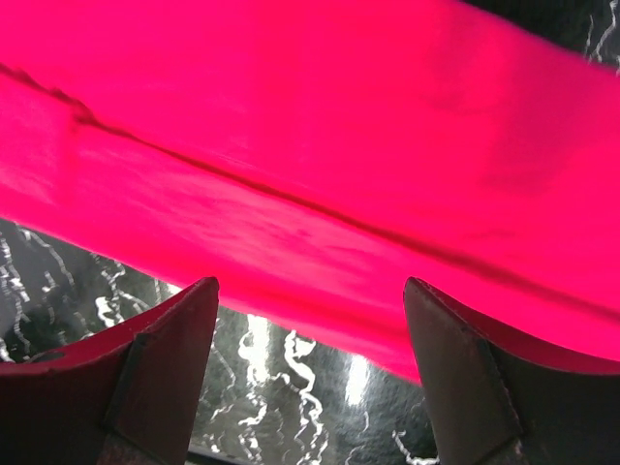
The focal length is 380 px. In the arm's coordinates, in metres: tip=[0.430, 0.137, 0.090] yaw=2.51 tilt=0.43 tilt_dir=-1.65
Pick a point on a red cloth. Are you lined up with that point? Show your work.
Red cloth: pixel (313, 154)
Spot straight below the gripper: (341, 207)
Offset right in the image ≈ -0.017 m
Offset up in the image ≈ 0.028 m
Image right, in the arm's axes = (cos(yaw), sin(yaw)) = (cos(2.51), sin(2.51)) = (-0.807, 0.590)
Image up, in the arm's axes = (-sin(yaw), cos(yaw)) = (-0.590, -0.807)
Move = offset right × image right + offset up × image up = -0.017 × (-0.807, 0.590) + 0.028 × (-0.590, -0.807) = (-0.003, -0.033) m
New position = tip + move = (0.430, 0.137) + (-0.003, -0.033) = (0.427, 0.104) m
Length of the move = √((-0.003)² + (-0.033)²) = 0.033 m
Lined up (within 0.02 m)? 0.033 ≥ 0.02, so no
